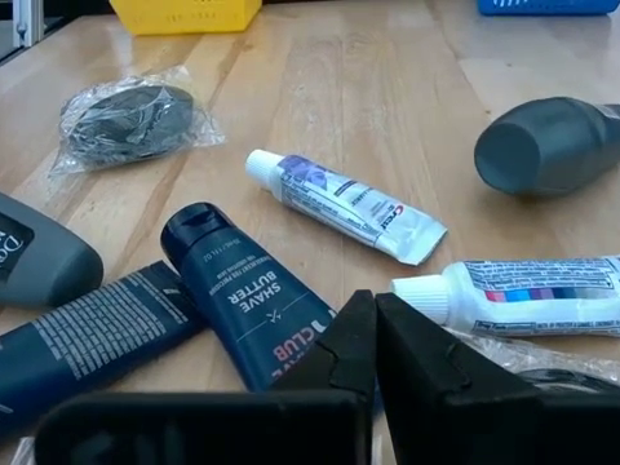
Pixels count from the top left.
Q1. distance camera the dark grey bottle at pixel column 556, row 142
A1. That's 17.0 centimeters.

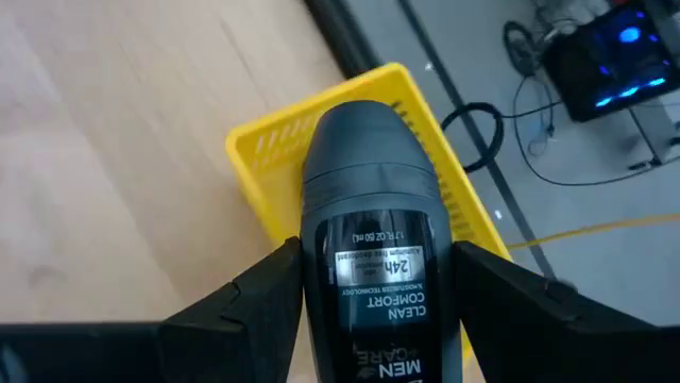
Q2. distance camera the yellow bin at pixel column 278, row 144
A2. That's 17.7 centimeters.

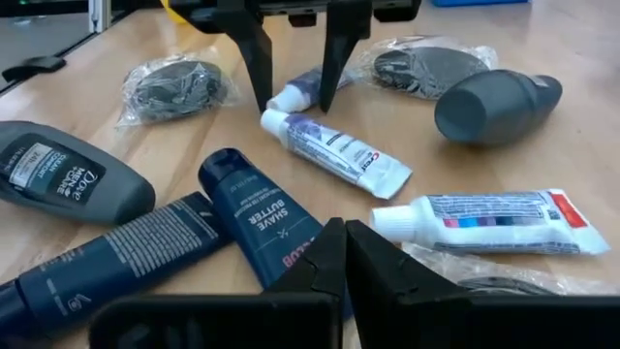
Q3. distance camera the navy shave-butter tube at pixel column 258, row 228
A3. That's 14.4 centimeters.

